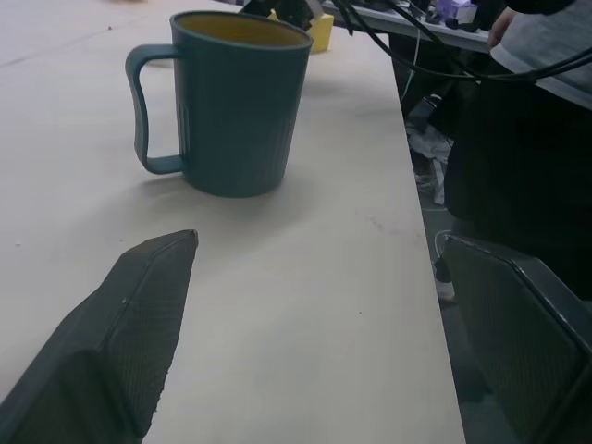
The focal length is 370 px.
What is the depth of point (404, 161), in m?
0.320
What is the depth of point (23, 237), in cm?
18.6
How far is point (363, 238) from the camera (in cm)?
23.0
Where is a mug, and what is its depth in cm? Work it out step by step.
Position in the image: (220, 116)
Edges: (130, 82), (295, 118)
Apparent span = √((295 - 130)² + (118 - 82)²) = 169 px
Real span ≈ 9.6 cm
Depth = focal length · real span / apparent span = 370 · 9.6 / 169 = 21.0 cm
